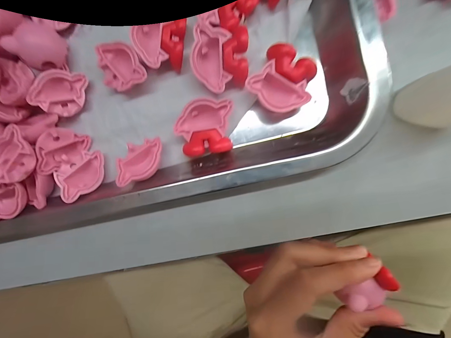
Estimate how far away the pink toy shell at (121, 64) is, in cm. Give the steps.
Edge pixels: (111, 42), (126, 91)
Real size ≈ 3.4 cm
Apparent size = √((126 - 111)² + (91 - 42)²) = 51 px
Focal length ≈ 220 px
Distance from the camera = focal length · real size / apparent size = 220 · 3.4 / 51 = 14.7 cm
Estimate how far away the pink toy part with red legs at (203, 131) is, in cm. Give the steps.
Edge pixels: (200, 98), (200, 156)
Real size ≈ 3.6 cm
Apparent size = 156 - 98 = 58 px
Distance from the camera = focal length · real size / apparent size = 220 · 3.6 / 58 = 13.7 cm
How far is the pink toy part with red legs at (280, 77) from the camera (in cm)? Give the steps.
Edge pixels: (309, 58), (271, 112)
Real size ≈ 3.9 cm
Apparent size = √((309 - 271)² + (112 - 58)²) = 66 px
Distance from the camera = focal length · real size / apparent size = 220 · 3.9 / 66 = 13.0 cm
